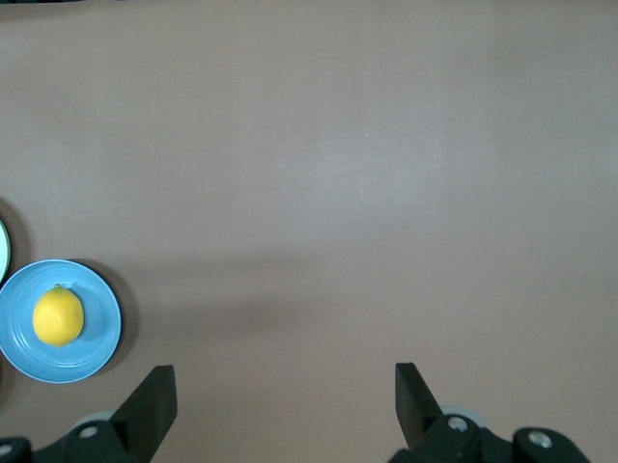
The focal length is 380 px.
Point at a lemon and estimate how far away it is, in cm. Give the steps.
Location: (59, 311)
Endpoints: (39, 299), (77, 336)
Size in pixels = √((77 - 39)² + (336 - 299)²) = 53 px
Physical size ≈ 7.8 cm
Distance = focal length · physical size / size in pixels = 380 · 7.8 / 53 = 55.9 cm
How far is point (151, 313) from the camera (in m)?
0.608
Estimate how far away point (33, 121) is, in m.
0.588
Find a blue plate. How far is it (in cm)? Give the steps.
Location: (48, 364)
Endpoints: (60, 260), (60, 382)
Size in pixels = 382 - 260 = 122 px
Physical size ≈ 19.5 cm
Distance = focal length · physical size / size in pixels = 380 · 19.5 / 122 = 60.7 cm
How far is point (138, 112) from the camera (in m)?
0.588
